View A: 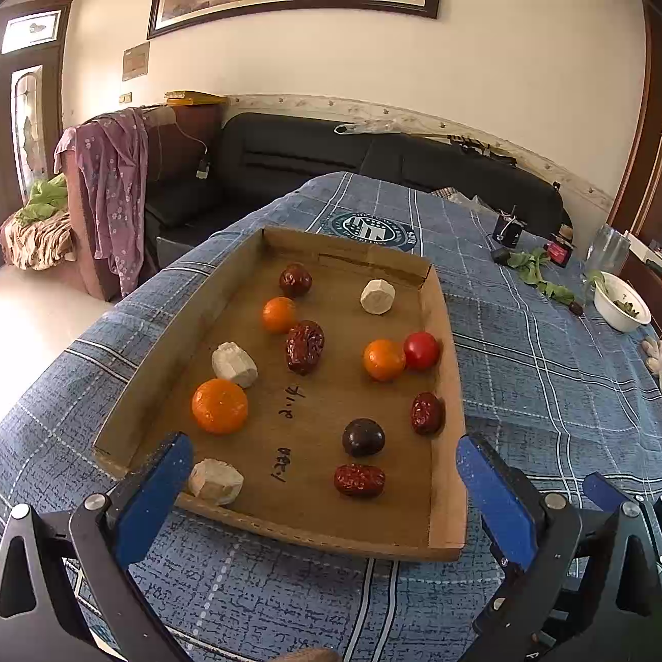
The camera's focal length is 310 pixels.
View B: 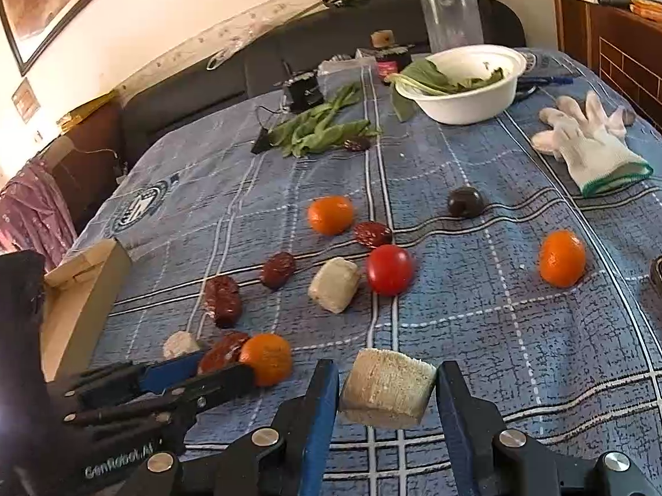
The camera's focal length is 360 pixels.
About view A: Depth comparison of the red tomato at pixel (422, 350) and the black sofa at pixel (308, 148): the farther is the black sofa.
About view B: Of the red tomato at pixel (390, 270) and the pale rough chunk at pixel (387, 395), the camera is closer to the pale rough chunk.
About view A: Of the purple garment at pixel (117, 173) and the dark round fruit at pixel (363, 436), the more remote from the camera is the purple garment.
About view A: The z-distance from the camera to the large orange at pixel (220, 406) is 17.6cm.
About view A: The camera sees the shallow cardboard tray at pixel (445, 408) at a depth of 20.7cm.
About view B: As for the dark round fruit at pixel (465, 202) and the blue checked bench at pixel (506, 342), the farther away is the dark round fruit.
